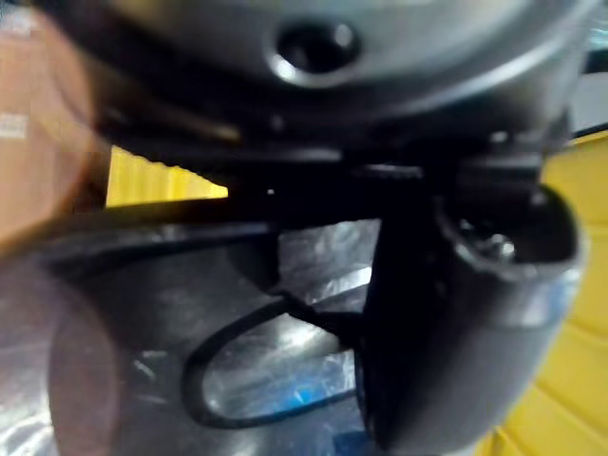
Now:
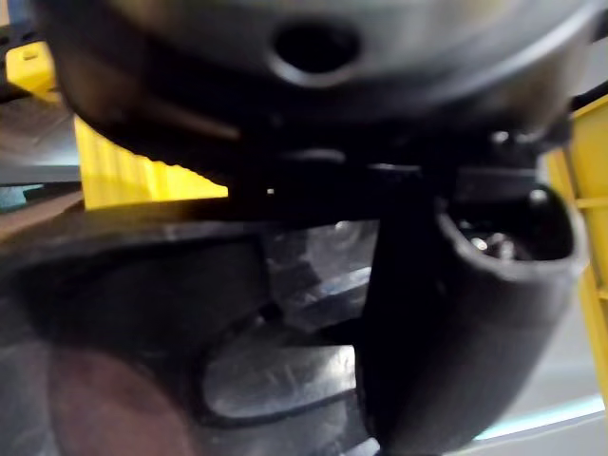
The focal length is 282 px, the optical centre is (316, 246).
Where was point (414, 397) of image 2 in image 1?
on the gripper
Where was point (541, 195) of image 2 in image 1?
on the gripper
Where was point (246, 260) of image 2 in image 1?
on the gripper
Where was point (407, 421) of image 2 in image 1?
on the gripper
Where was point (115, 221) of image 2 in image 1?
on the gripper
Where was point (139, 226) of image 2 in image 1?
on the gripper
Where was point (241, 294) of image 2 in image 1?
on the gripper
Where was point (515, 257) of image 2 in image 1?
on the gripper
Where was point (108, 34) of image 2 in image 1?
on the gripper
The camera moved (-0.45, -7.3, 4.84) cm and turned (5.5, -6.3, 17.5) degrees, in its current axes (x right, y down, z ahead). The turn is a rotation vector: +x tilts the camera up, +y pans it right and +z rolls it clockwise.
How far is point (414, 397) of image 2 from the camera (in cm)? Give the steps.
In image 1: it moves with the camera, so can't triangulate
Depth by eye ≈ 6.7 cm
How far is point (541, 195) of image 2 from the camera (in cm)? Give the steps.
In image 1: it moves with the camera, so can't triangulate
Depth by eye ≈ 5.4 cm
